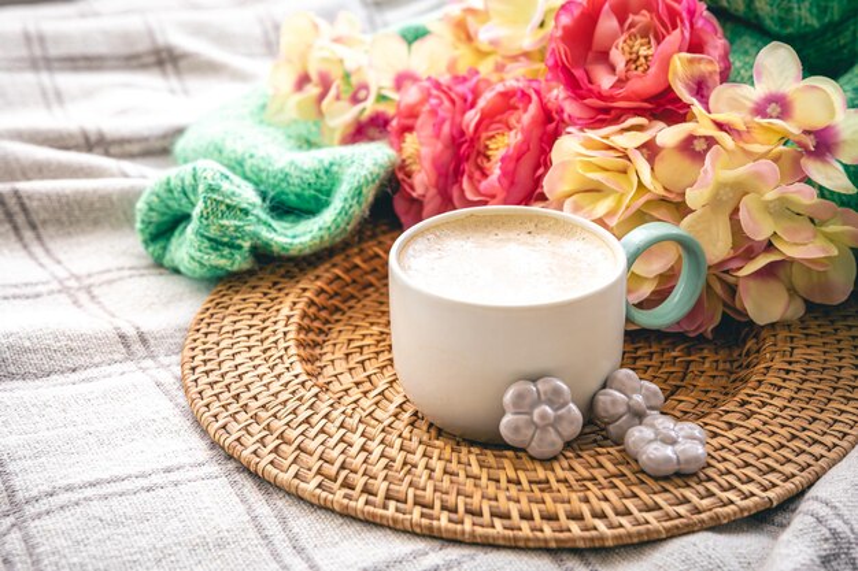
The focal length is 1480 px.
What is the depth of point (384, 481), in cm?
56.2
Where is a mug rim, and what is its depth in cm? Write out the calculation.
Pixel: (509, 211)
Edges: (391, 252), (624, 255)
Span in pixels = sqrt((624 - 391)^2 + (255 - 252)^2) = 233 px
Actual span ≈ 9.2 cm
Depth = focal length * actual span / span in pixels = 1480 * 9.2 / 233 = 58.4 cm
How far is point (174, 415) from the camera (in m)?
0.612
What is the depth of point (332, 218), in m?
0.706
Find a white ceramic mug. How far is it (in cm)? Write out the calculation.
Pixel: (522, 336)
Edges: (396, 369), (703, 273)
Span in pixels = sqrt((703 - 396)^2 + (369 - 273)^2) = 322 px
Actual span ≈ 12.3 cm
Depth = focal length * actual span / span in pixels = 1480 * 12.3 / 322 = 56.5 cm
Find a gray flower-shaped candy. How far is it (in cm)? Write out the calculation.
Pixel: (666, 445)
Edges: (625, 440), (705, 452)
Span in pixels = sqrt((705 - 625)^2 + (452 - 440)^2) = 81 px
Actual span ≈ 3.1 cm
Depth = focal length * actual span / span in pixels = 1480 * 3.1 / 81 = 56.6 cm
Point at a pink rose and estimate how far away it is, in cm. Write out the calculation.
Pixel: (431, 144)
Edges: (413, 225), (446, 78)
Span in pixels = sqrt((446 - 413)^2 + (225 - 78)^2) = 151 px
Actual span ≈ 7.3 cm
Depth = focal length * actual span / span in pixels = 1480 * 7.3 / 151 = 71.5 cm
